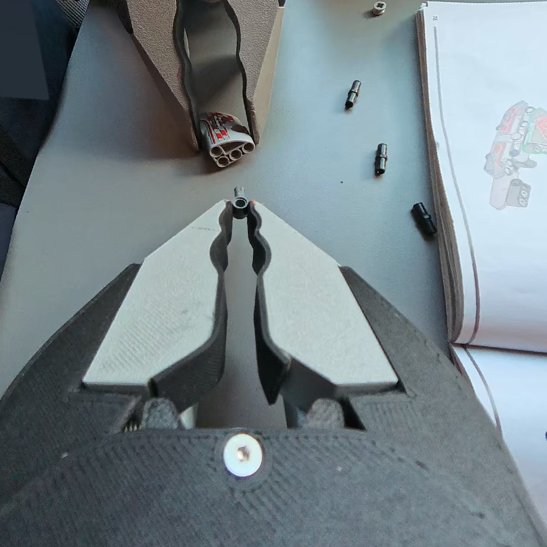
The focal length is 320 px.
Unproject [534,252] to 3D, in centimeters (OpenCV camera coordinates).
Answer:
(10.4, -1.0, 14.0)

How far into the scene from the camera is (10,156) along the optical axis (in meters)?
0.171

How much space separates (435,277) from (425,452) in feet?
0.363

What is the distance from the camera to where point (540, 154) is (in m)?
0.158

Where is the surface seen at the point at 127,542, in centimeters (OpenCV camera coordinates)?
(-1.9, 3.4, 4.4)

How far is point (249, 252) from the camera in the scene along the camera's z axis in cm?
16.4

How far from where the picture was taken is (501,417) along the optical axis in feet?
0.413

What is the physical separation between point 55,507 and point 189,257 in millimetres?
63

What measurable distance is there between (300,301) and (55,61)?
0.248 metres

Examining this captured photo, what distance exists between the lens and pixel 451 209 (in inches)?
5.78

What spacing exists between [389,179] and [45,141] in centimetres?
21.3

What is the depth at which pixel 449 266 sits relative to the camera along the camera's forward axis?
0.493 feet

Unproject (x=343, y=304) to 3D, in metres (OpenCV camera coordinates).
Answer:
(0.018, 0.007, 0.087)

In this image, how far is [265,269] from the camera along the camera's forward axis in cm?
9.6

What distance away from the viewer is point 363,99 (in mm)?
180

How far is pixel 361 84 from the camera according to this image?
179 mm
